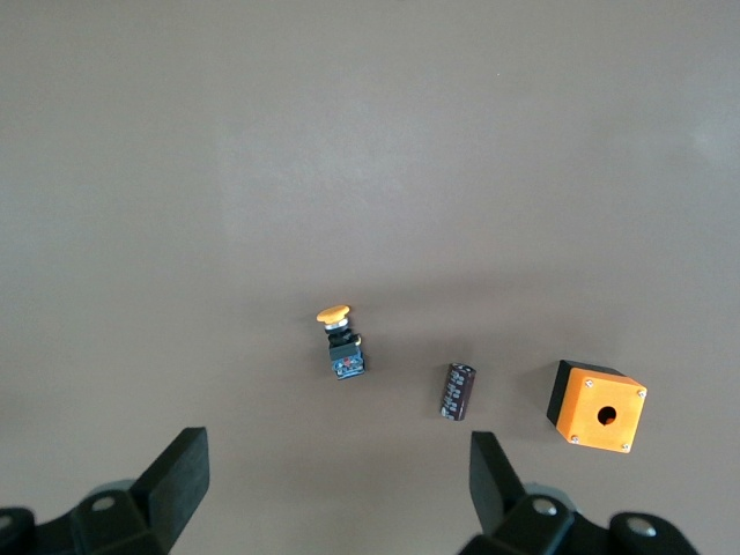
Operator: Is a leftward move in the image the correct choice for getting from the orange-capped button @ (342,342) to the dark cylinder @ (458,391)?
Robot: no
Operator: Which way does the orange-capped button @ (342,342) slide in the picture if it's pulled toward the dark cylinder @ (458,391), right or left?
Robot: right
